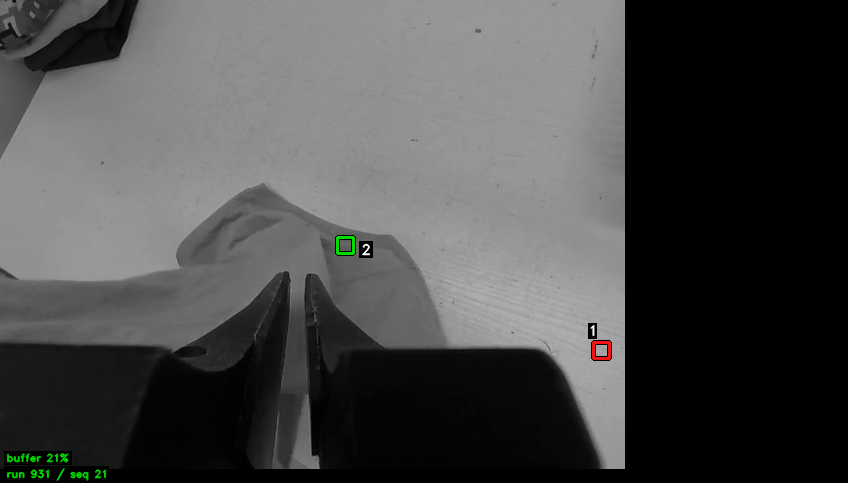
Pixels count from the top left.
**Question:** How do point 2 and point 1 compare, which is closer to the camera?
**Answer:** point 1

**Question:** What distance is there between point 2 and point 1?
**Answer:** 23.1 centimeters

